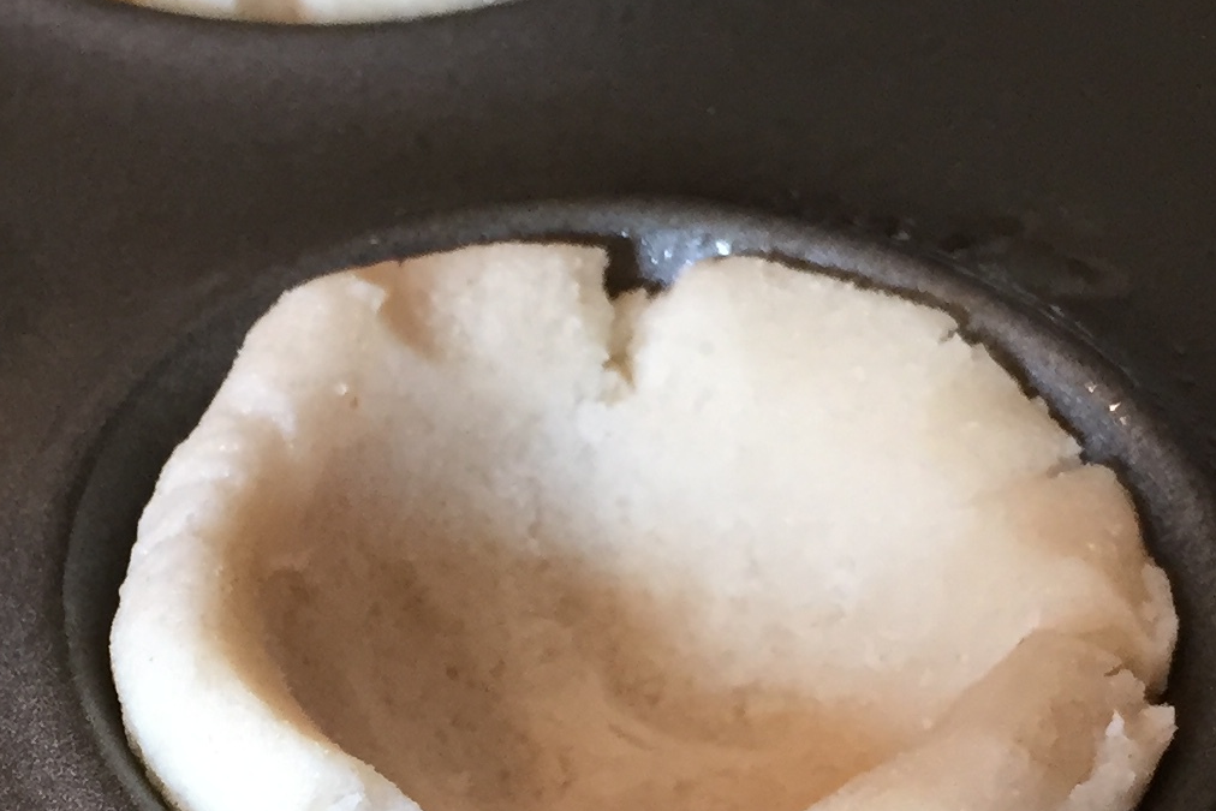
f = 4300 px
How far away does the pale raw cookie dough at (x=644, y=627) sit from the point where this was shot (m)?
0.202 m
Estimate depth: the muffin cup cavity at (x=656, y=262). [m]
0.205 m
